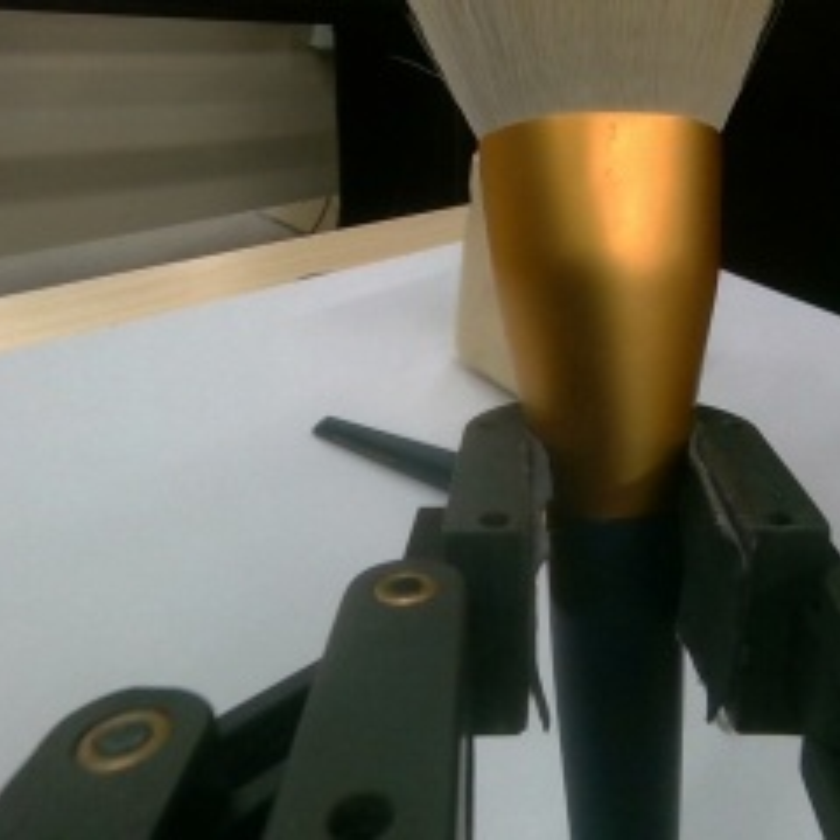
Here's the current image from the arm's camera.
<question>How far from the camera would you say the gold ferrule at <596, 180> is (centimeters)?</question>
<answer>The gold ferrule at <596, 180> lies at roughly 7.3cm from the camera.</answer>
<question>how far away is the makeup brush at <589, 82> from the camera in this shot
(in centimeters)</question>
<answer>The distance from the camera to the makeup brush at <589, 82> is 7.1cm.</answer>
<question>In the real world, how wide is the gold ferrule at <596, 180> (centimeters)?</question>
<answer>The physical width of the gold ferrule at <596, 180> comes out to 2.1cm.</answer>
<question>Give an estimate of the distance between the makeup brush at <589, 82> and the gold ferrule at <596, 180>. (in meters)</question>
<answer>The real-world distance between the makeup brush at <589, 82> and the gold ferrule at <596, 180> is approximately 0.009m.</answer>
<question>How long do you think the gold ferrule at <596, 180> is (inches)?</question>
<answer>The longest side of the gold ferrule at <596, 180> is approximately 1.6in.</answer>
